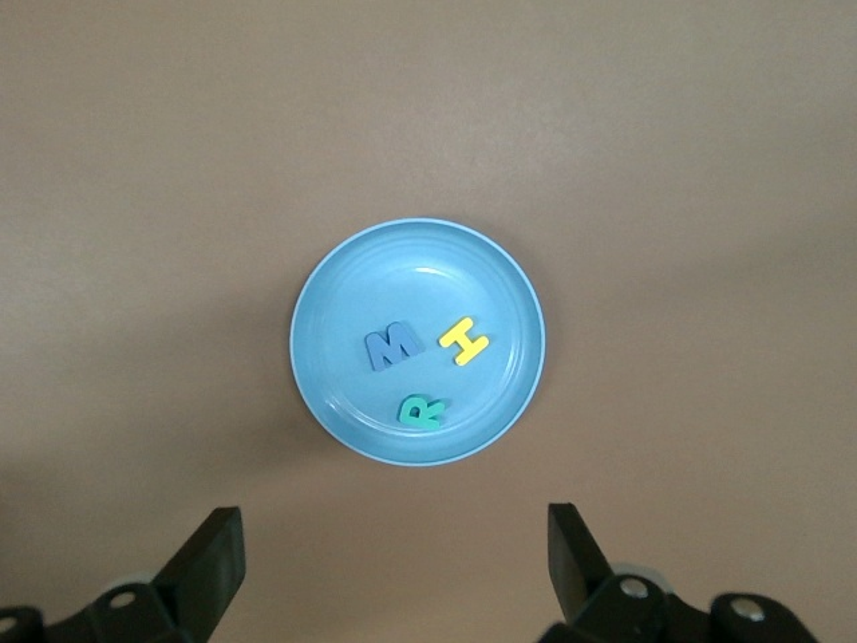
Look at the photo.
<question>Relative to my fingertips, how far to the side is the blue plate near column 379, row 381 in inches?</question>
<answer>Relative to the jaws, the side-to-side position of the blue plate near column 379, row 381 is 1.1 inches to the left.</answer>
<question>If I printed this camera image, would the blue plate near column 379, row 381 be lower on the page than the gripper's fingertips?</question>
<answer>No.</answer>
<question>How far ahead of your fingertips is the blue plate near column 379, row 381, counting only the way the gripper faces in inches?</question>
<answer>The forward distance from the fingertips along the approach axis to the blue plate near column 379, row 381 is 10.2 inches.</answer>
